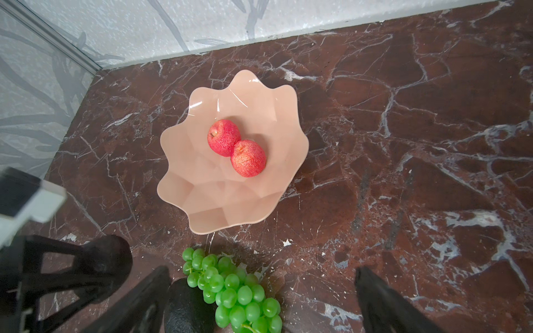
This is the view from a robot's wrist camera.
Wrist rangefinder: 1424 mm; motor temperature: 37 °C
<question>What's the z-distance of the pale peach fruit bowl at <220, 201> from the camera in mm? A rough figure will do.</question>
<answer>~313mm.</answer>
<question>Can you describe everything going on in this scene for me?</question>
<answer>A pale peach bowl with a wavy rim sits on a reddish-brown marbled surface, holding two round red fruits. Nearby are a bunch of green grapes and a dark rounded object, with dark gripper parts visible at the edges. A pale patterned surface runs along the back and left side.</answer>
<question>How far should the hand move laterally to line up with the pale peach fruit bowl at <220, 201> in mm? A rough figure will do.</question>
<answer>Left by 71mm.</answer>
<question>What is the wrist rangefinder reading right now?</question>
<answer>1424 mm</answer>
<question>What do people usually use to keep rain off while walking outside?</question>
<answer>An umbrella or a raincoat</answer>
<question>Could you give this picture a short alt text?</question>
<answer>A robot gripper's view of a scalloped bowl and some fruit on a dark marble-look surface.</answer>
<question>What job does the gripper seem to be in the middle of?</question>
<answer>It seems to be handling fruit, perhaps gathering it into the bowl.</answer>
